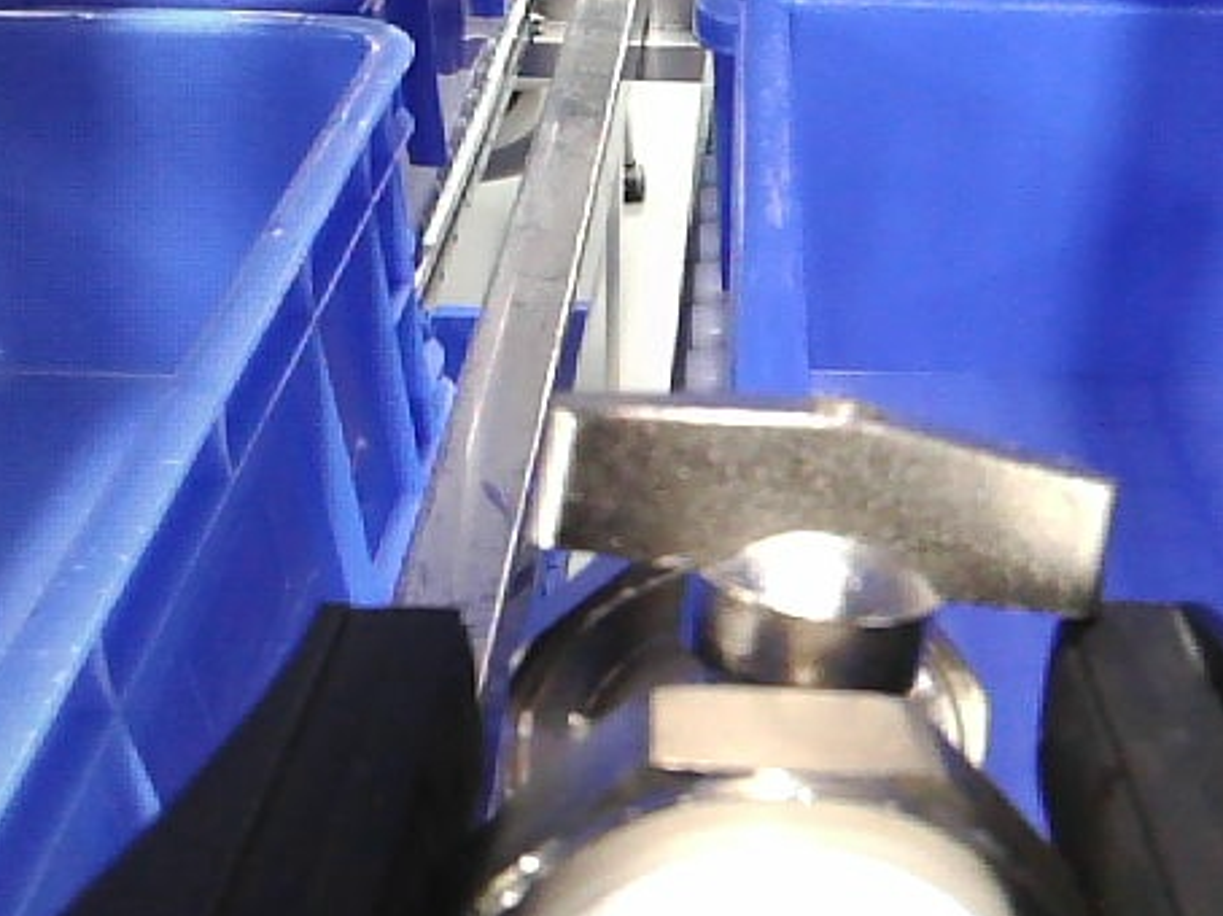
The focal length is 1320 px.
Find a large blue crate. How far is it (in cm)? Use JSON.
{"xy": [127, 488], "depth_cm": 26.8}
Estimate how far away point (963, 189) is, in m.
0.510
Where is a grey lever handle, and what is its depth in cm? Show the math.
Pixel: (666, 480)
Edges: (542, 457), (1109, 527)
Apparent span = sqrt((1109 - 542)**2 + (527 - 457)**2) = 571 px
True span ~ 5.0 cm
Distance = focal length * true span / apparent span = 1320 * 5.0 / 571 = 11.6 cm
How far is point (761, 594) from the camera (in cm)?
10.8
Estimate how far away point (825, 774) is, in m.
0.091
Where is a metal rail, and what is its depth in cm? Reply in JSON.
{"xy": [470, 561], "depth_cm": 47.3}
